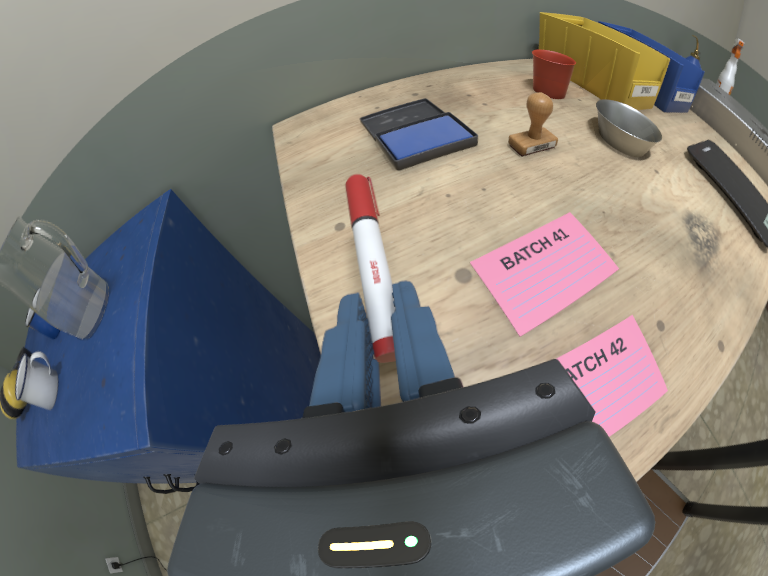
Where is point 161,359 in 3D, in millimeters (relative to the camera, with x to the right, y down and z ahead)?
(-282, 91, 290)

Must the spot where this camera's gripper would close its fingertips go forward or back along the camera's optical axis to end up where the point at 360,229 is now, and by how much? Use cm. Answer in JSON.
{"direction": "forward", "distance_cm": 2.3}

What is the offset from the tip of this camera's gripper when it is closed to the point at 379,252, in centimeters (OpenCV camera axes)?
(-0.2, -3.2, 1.4)

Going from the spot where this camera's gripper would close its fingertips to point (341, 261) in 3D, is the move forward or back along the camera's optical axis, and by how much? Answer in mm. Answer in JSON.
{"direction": "forward", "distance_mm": 116}

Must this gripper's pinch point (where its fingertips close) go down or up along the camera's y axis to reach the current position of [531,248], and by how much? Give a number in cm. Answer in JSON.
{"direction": "up", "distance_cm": 4.7}

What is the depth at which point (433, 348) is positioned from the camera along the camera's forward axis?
0.09 meters

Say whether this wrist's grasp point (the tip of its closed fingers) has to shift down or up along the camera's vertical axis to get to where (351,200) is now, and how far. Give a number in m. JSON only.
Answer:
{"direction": "up", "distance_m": 0.071}

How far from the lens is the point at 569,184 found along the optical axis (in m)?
0.27

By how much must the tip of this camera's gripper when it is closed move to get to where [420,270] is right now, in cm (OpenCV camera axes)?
(3.2, -2.7, 9.6)

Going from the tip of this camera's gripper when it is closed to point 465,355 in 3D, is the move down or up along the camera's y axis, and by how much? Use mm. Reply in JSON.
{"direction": "down", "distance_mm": 38}

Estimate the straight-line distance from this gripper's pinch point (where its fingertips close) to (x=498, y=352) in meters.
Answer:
0.11

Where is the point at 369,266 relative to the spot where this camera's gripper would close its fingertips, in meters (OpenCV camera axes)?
(-0.007, -0.024, 0.008)

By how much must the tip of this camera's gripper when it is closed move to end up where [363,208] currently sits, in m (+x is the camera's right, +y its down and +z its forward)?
(-0.012, -0.063, 0.030)

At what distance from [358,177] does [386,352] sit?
0.13 meters

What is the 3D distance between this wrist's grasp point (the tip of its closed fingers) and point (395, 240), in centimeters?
12.9

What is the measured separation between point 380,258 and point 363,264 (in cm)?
1.0

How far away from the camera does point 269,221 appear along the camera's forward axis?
0.64 meters

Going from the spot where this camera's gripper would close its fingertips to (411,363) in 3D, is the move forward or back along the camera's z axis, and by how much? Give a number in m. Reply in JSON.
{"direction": "back", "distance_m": 0.062}

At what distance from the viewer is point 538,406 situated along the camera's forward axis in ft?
0.17
